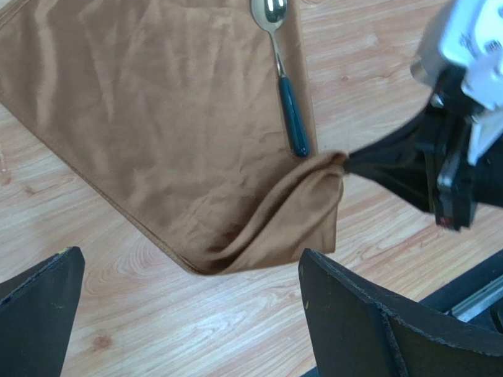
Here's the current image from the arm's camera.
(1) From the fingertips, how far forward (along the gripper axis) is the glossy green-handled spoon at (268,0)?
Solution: About 36.0cm.
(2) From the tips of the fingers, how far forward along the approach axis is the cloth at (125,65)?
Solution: 25.9cm ahead.
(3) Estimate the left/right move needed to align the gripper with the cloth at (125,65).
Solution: 6.4cm to the left, approximately.
